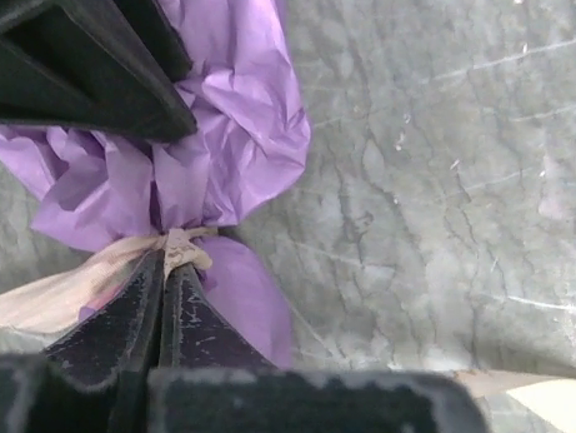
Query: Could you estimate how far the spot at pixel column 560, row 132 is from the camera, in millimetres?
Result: 211 mm
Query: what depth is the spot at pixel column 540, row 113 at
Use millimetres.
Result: 212 mm
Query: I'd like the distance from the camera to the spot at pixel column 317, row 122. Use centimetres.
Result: 22.1 cm
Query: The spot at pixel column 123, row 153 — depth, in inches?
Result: 7.6 in
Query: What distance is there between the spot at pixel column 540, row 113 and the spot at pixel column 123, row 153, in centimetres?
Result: 15.3 cm
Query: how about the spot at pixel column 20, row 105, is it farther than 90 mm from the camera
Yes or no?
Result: yes
